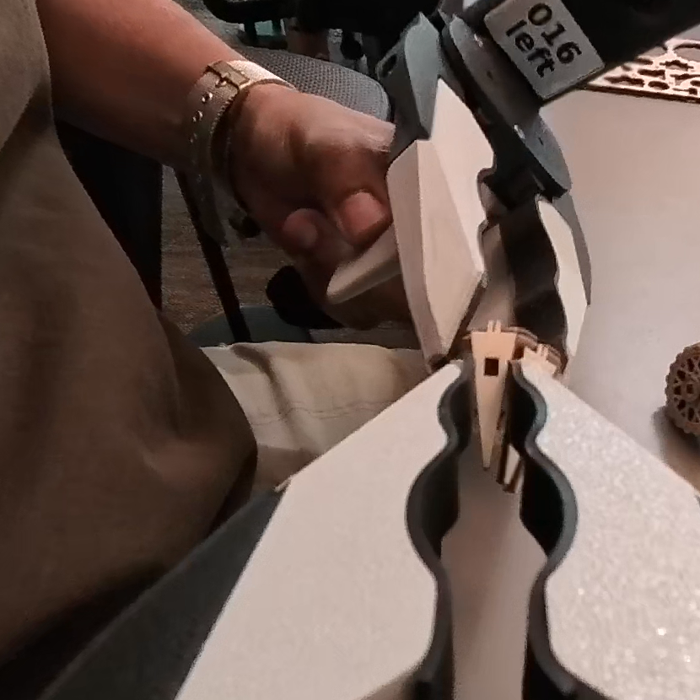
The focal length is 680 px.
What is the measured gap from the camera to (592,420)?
10.5 cm

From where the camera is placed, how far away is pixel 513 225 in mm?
227

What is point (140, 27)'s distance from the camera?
0.34 m

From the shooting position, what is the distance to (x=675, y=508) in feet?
0.27

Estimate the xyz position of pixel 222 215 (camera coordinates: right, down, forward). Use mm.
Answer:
(-53, -59, 342)

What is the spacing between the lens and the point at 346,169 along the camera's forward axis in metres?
0.23

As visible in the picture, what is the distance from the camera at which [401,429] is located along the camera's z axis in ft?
0.35

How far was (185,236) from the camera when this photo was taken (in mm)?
1654

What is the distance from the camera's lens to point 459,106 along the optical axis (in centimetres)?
21.7

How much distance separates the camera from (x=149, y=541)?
0.21m
